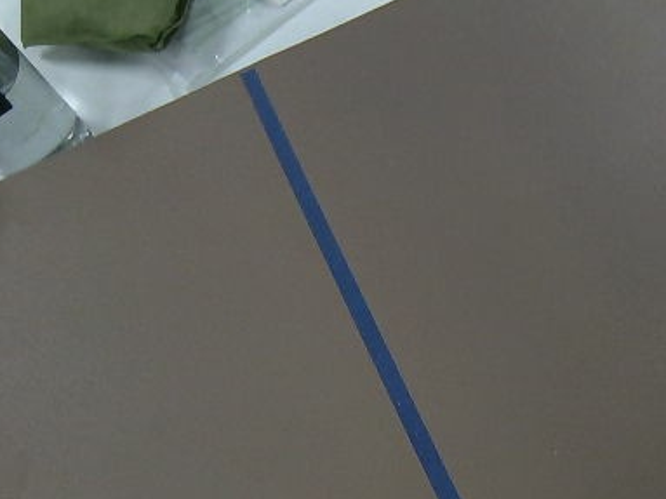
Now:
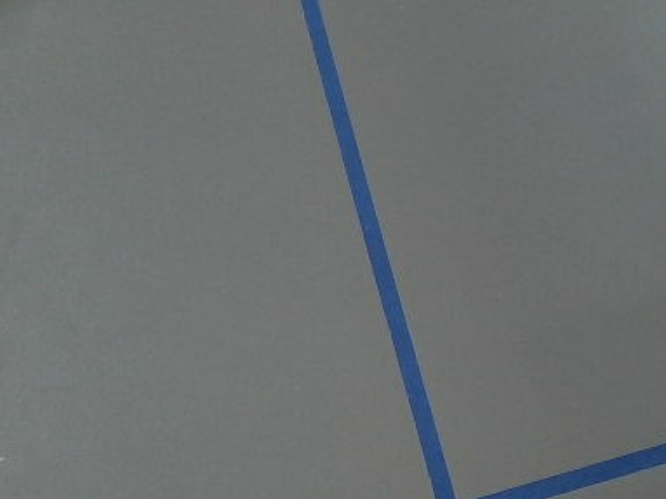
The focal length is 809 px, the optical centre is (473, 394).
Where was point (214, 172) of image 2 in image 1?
[227, 369]
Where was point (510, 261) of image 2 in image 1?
[559, 412]
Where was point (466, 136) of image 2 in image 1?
[487, 284]
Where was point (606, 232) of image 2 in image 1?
[655, 362]
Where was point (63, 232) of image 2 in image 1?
[76, 461]
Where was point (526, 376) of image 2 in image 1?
out of view
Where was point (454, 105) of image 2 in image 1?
[467, 253]
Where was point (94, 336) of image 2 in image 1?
out of view
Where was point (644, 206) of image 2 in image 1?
out of view
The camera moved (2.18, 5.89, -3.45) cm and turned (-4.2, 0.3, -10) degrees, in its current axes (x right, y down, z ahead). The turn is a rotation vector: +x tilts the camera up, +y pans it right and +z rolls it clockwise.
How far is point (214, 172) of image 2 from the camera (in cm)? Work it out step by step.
Same point in image 1: (227, 369)
Lens distortion: small
Corrected for the turn = (227, 369) rotated by (4.2, -0.3, 10) degrees = (234, 266)
Parallax in y = 266 - 172 = 94 px
Pixels from centre = 266 - 394 = -128 px
Depth = (focal length * move down - pixels from centre * move ahead) / parallax = (809 * 5.89 - (-128) * (-3.45)) / 94 = (4765.01 - 441.6) / 94 = 4323.41 / 94 = 46.0 cm
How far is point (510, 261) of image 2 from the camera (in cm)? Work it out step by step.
Same point in image 1: (559, 412)
Lens distortion: small
Corrected for the turn = (559, 412) rotated by (4.2, -0.3, 10) degrees = (556, 367)
Parallax in y = 367 - 261 = 106 px
Pixels from centre = 367 - 394 = -27 px
Depth = (focal length * move down - pixels from centre * move ahead) / parallax = (809 * 5.89 - (-27) * (-3.45)) / 106 = (4765.01 - 93.15) / 106 = 4671.86 / 106 = 44.1 cm
